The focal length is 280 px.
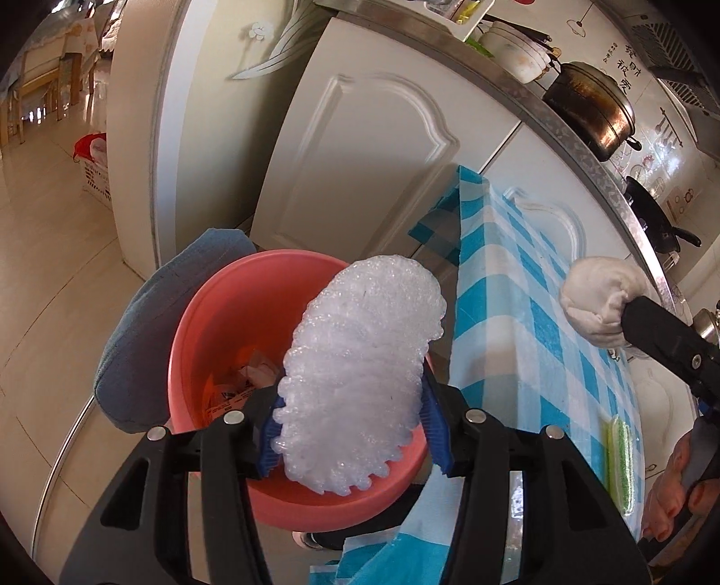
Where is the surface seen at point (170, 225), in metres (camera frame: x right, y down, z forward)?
(-0.366, -0.135, 0.445)

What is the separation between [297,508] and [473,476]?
12.0 centimetres

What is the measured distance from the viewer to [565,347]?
0.728 ft

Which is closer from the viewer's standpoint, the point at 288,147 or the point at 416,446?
the point at 416,446

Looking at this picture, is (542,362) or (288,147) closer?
(542,362)

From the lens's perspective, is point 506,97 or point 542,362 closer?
point 542,362

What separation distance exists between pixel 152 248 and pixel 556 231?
841mm

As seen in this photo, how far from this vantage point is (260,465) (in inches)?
2.48

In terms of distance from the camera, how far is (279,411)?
81 mm

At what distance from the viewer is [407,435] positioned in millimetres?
95

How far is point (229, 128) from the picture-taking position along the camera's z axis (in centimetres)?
46.5

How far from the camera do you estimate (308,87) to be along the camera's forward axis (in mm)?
428

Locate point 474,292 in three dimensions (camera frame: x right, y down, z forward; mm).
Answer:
(111, -1, 241)

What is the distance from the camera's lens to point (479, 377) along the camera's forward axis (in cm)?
17.0

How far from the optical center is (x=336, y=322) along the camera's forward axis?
0.089 m

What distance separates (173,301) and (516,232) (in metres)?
0.422

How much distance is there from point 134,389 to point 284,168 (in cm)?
54.8

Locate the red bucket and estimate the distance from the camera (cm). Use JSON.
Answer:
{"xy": [198, 324], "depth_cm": 18.1}
